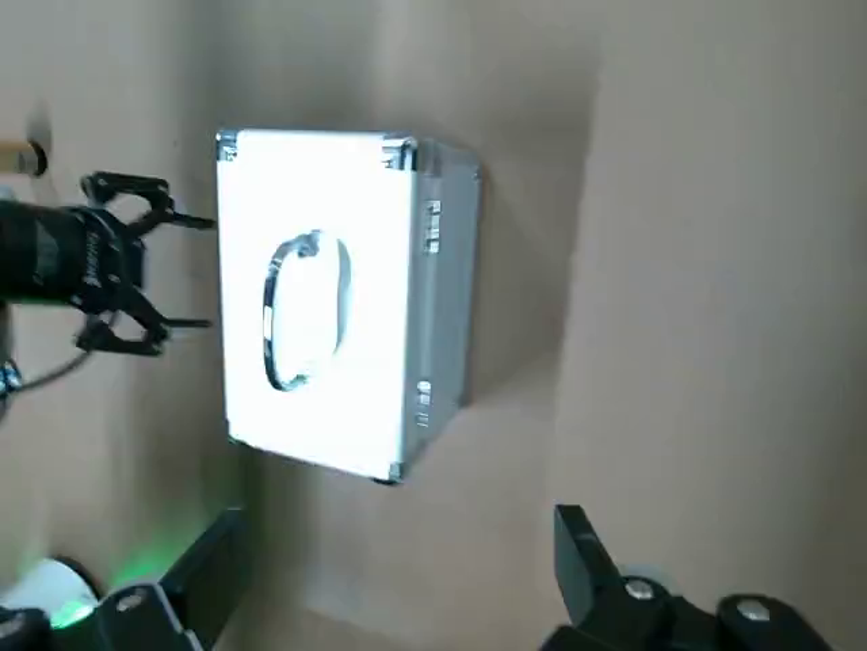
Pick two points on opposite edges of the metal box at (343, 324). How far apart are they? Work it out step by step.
True size ≈ 24.2 cm
Edges: (339, 468), (349, 133)
Size in the image = √((349 − 339)² + (468 − 133)²) = 335 px
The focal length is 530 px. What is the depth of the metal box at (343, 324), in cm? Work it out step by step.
Distance = focal length × true size / size in the image = 530 × 24.2 / 335 = 38.3 cm
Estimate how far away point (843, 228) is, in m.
0.386
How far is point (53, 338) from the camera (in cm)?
71.5
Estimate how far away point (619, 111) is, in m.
0.419
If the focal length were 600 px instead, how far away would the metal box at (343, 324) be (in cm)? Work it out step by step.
Distance = focal length × true size / size in the image = 600 × 24.2 / 335 = 43.3 cm
